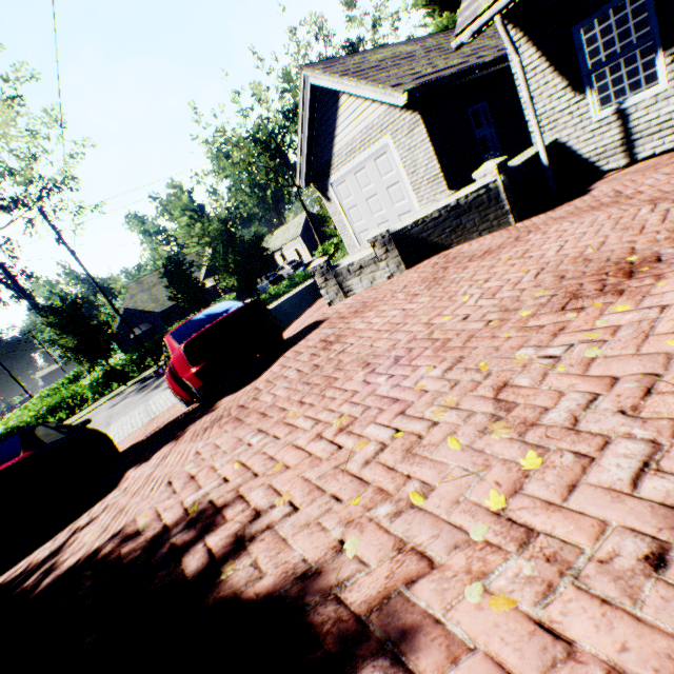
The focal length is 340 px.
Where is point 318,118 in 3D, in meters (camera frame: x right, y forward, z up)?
(-0.60, 11.04, 7.16)

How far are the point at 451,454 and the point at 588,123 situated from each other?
7.73 m

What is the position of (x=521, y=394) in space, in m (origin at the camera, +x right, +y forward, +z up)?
(1.17, 2.14, -0.36)

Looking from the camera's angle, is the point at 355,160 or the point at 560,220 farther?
the point at 355,160

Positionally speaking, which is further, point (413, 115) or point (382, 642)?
point (413, 115)

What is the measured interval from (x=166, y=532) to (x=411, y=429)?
7.09 ft

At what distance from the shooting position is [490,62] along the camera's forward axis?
9562 mm

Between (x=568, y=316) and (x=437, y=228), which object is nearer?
(x=568, y=316)

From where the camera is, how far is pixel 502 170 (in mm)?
5898

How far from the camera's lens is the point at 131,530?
3.06 meters

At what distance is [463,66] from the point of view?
944 cm

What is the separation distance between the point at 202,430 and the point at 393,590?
379 centimetres

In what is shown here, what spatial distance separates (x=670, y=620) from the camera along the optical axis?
40.1 inches

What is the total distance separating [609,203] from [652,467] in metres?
5.00

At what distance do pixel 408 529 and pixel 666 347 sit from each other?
1.80 metres

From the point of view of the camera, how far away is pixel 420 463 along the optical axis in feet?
6.73

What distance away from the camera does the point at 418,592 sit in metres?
1.43

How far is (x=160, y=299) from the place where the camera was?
37094mm

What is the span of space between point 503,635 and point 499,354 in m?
1.84

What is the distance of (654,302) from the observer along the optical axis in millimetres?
2334

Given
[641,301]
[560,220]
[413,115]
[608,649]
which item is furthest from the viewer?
[413,115]

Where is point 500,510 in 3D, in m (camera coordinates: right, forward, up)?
(0.76, 1.57, -0.80)

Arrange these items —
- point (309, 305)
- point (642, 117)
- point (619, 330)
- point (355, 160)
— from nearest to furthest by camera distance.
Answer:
point (619, 330), point (642, 117), point (355, 160), point (309, 305)
